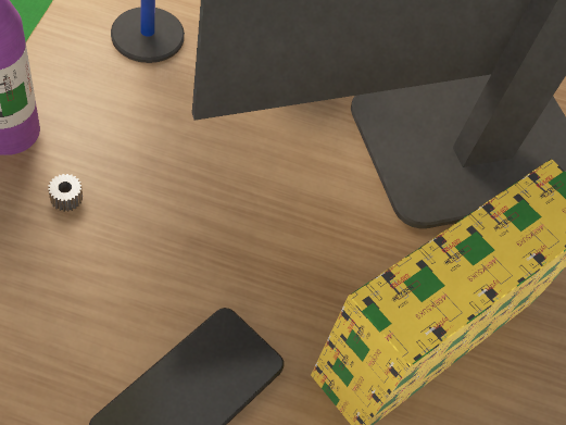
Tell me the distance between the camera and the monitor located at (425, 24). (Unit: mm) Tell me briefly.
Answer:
Approximately 652 millimetres.
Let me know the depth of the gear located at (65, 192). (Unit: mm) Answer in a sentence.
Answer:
I'd estimate 722 millimetres.
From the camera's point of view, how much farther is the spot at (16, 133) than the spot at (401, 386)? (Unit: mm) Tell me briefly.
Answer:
Estimated 147 millimetres.
